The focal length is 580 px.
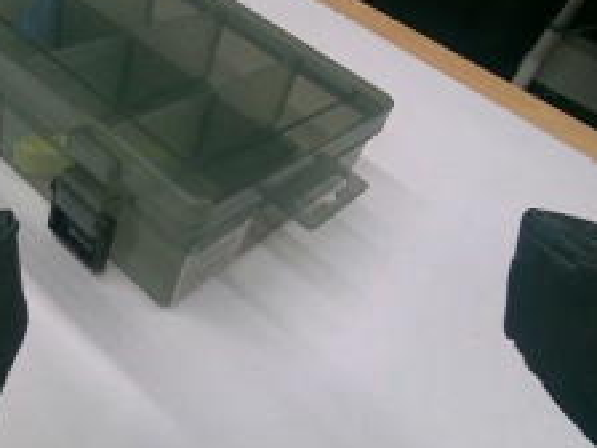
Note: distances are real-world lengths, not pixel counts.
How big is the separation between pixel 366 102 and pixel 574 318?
0.591 feet

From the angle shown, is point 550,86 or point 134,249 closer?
point 134,249

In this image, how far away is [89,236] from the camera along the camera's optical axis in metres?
0.182

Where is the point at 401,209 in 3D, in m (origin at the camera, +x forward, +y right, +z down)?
(0.286, 0.047, -0.007)

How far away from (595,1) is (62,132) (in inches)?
65.22

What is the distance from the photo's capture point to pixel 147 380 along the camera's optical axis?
0.176m

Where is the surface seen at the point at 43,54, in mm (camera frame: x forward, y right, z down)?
(189, -88, -59)

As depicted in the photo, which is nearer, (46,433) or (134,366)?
(46,433)

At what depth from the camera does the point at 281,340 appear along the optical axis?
206mm

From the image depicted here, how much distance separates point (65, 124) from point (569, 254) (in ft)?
0.498

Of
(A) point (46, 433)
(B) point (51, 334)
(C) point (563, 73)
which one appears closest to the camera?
(A) point (46, 433)

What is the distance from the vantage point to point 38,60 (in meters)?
0.185

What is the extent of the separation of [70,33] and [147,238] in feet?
0.444

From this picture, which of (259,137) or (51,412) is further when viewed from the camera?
(259,137)

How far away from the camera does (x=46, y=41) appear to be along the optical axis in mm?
258

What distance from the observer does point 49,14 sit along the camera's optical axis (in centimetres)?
25.1

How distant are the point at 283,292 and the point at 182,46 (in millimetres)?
132

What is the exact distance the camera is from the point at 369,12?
1.689 ft

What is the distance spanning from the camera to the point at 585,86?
1618 mm

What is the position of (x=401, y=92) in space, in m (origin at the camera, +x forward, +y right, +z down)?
(0.375, 0.063, -0.084)

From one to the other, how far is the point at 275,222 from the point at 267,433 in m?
0.085

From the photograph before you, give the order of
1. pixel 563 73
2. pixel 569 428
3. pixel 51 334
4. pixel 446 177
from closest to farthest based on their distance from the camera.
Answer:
pixel 51 334
pixel 569 428
pixel 446 177
pixel 563 73

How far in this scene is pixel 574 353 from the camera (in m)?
0.085
